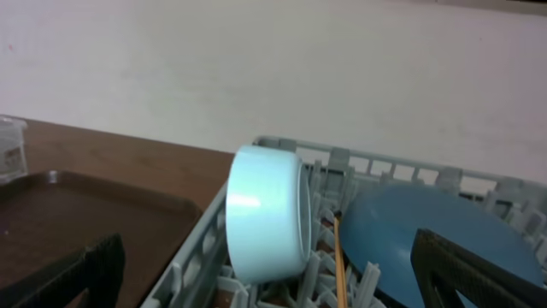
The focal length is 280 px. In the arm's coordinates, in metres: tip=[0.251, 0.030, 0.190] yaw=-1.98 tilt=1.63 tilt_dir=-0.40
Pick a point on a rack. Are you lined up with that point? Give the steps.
Rack: at (196, 251)
Going straight down, the gripper lands: below the image
Offset right in the image ≈ -0.056 m
Offset up in the image ≈ 0.117 m
Image right, in the arm's axes = (cos(yaw), sin(yaw)) = (cos(-1.98), sin(-1.98)) = (-0.398, -0.917)
Image up, in the arm's axes = (-sin(yaw), cos(yaw)) = (0.917, -0.398)
Move = offset right × image right + offset up × image up = -0.056 × (-0.398, -0.917) + 0.117 × (0.917, -0.398) = (0.130, 0.005) m
New position = tip + move = (0.251, 0.030) + (0.130, 0.005) = (0.381, 0.035) m
Distance to move = √(0.130² + 0.005²) = 0.130 m
Lined up (within 0.02 m)? 0.130 ≥ 0.02, so no
